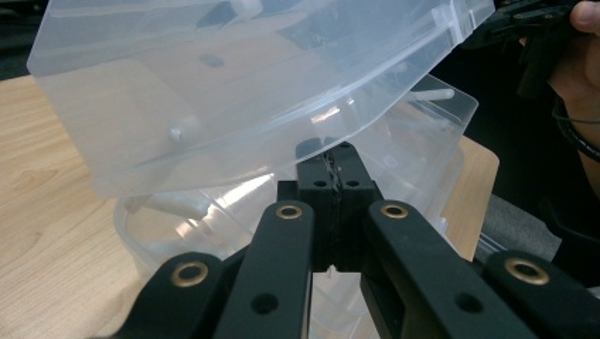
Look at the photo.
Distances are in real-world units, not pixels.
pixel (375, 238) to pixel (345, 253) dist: 1.7 centimeters
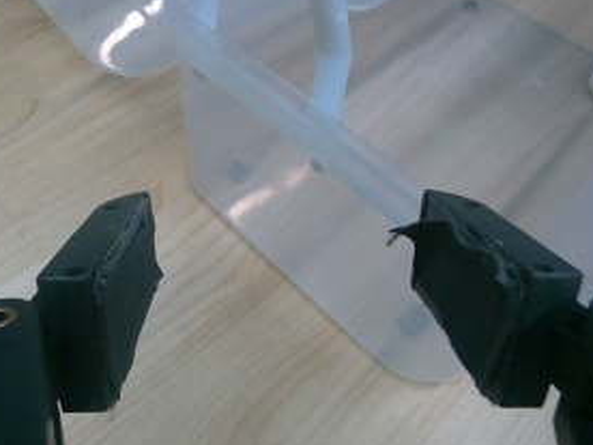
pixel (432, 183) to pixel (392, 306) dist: 8.4 centimeters
